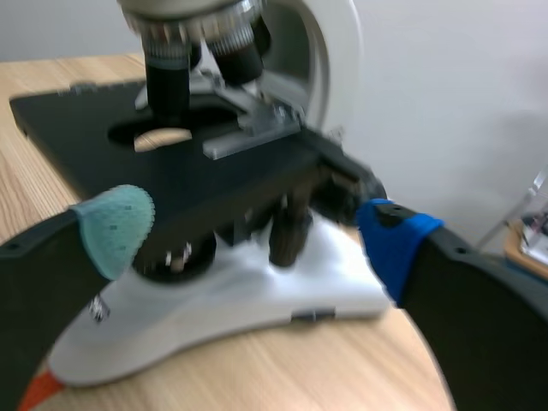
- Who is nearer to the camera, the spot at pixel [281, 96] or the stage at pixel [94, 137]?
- The stage at pixel [94, 137].
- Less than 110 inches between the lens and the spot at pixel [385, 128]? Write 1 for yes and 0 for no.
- 1
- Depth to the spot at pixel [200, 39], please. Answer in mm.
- 147 millimeters.
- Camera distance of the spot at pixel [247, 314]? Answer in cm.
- 27.5 centimeters.
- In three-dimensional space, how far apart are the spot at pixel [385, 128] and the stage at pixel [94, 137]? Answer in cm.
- 112.1 centimeters.
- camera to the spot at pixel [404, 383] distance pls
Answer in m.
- 0.288 meters.
